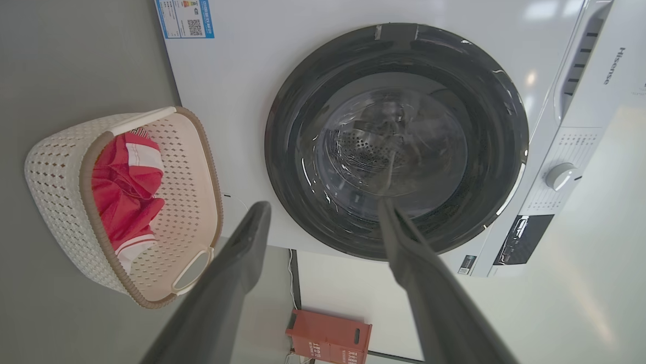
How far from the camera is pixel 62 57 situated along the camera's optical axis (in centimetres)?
34.1

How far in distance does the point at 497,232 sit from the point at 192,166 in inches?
27.01

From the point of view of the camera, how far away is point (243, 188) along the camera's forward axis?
63.6cm

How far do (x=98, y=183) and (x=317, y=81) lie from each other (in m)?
0.35

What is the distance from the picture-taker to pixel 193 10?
0.44 m

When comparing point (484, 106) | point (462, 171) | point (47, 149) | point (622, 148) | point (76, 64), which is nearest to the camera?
point (47, 149)

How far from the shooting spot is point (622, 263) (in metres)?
1.04

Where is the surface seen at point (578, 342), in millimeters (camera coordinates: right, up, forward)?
(1313, -830, 1307)

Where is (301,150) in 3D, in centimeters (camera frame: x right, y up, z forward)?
(-4.3, 6.2, 52.1)

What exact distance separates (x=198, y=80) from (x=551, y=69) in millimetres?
633

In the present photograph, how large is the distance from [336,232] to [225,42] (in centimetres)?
43.6

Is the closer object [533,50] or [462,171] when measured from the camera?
[533,50]

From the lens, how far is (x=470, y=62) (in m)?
0.40

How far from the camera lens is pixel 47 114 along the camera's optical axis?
1.097 ft

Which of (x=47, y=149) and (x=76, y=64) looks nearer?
(x=47, y=149)

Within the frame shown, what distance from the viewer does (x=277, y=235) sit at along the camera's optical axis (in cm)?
68.9

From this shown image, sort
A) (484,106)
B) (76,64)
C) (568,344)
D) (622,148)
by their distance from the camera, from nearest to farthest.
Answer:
(76,64)
(484,106)
(622,148)
(568,344)

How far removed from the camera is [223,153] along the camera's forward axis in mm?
595

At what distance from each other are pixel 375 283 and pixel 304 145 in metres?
1.14

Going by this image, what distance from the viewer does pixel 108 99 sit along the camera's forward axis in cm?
41.4

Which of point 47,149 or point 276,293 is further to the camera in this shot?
point 276,293

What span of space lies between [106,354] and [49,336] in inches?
4.89

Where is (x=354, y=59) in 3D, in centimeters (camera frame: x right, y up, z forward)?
(4.9, 19.1, 40.5)
